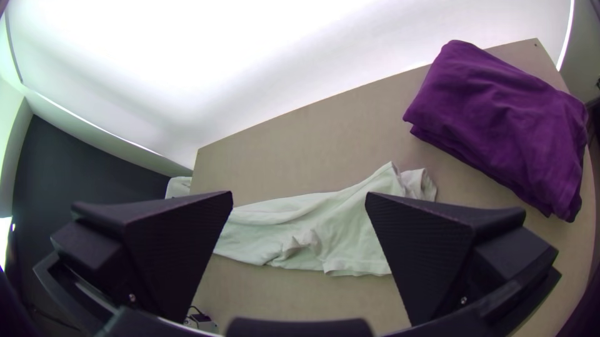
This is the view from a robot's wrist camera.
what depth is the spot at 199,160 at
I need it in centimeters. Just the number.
85.4
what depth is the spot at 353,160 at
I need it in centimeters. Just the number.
39.9
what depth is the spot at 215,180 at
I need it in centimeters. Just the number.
69.8
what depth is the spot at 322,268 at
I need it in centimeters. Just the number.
34.7
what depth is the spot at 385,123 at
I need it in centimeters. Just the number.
38.1
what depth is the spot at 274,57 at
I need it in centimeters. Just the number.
48.0
